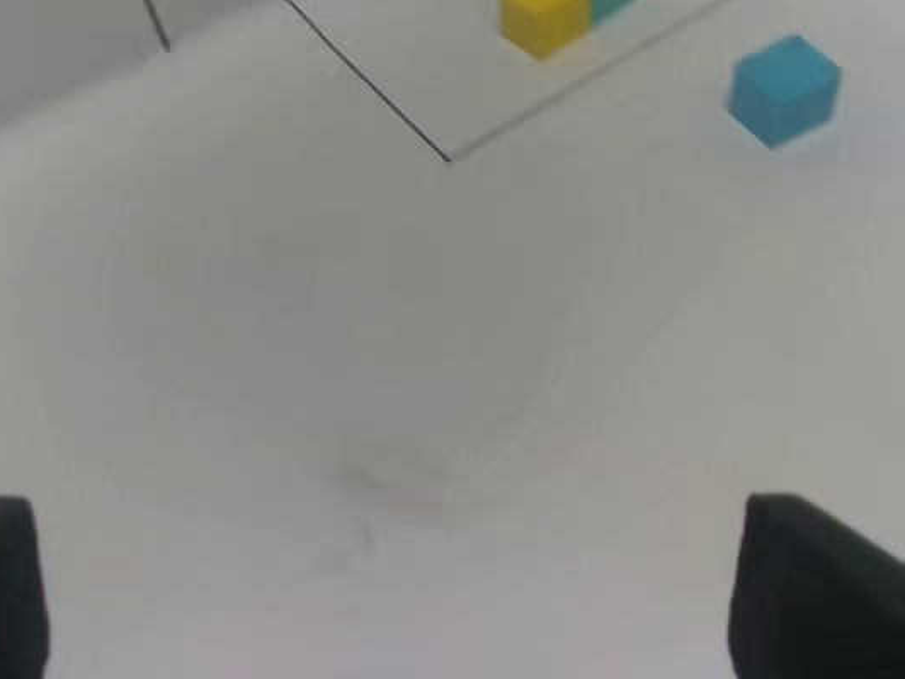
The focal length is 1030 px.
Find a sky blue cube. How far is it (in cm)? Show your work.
Location: (785, 85)
Edge pixels: (763, 48), (805, 132)
Size in the image = √((805 − 763)² + (132 − 48)²) = 94 px
Actual size ≈ 5.3 cm
Depth = focal length × actual size / size in the image = 1030 × 5.3 / 94 = 58.1 cm
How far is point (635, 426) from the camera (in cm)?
50.3
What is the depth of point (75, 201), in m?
0.712
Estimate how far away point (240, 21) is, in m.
0.763
